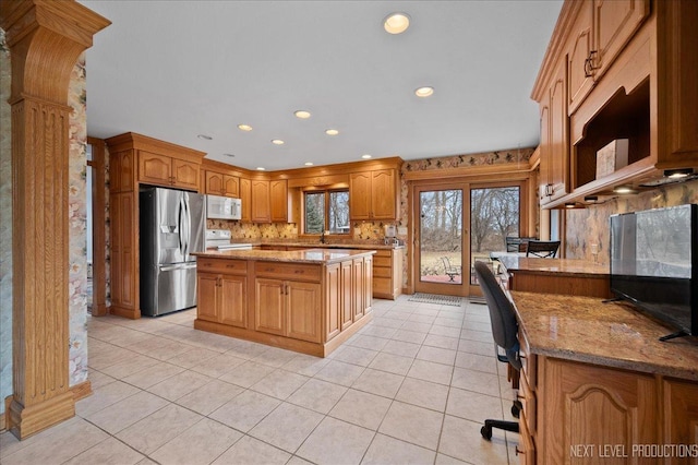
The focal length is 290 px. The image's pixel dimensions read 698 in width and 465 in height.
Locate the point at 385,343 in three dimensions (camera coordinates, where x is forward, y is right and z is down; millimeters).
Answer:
(3061, 391, 1183)

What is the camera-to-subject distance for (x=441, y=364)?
2.60 m

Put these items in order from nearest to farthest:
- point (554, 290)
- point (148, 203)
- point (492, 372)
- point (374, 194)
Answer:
point (554, 290)
point (492, 372)
point (148, 203)
point (374, 194)

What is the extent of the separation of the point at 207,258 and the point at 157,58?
2.01m

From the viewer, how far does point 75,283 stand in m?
2.03

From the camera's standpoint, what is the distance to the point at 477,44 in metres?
1.98

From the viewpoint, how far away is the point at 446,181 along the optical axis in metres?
5.14

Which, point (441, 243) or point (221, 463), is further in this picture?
point (441, 243)

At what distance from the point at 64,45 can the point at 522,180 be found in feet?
17.8

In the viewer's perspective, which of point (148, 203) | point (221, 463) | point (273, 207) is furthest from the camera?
point (273, 207)

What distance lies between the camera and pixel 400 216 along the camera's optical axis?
539 centimetres

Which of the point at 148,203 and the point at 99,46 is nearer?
the point at 99,46

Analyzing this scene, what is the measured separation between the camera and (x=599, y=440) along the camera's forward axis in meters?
0.94

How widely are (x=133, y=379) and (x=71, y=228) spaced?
127cm

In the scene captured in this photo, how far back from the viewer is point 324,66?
2.25 metres

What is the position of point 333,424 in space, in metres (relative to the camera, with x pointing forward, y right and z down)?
(1.79, -0.10, 1.19)

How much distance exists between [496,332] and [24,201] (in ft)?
9.15

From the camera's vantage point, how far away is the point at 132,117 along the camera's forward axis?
328 cm

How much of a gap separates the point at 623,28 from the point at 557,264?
1.49m

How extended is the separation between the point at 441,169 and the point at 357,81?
9.74ft

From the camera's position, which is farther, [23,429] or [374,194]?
[374,194]

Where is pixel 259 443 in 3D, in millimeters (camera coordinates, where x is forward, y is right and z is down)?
(1626, -511, 1198)

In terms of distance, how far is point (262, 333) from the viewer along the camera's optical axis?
9.97ft
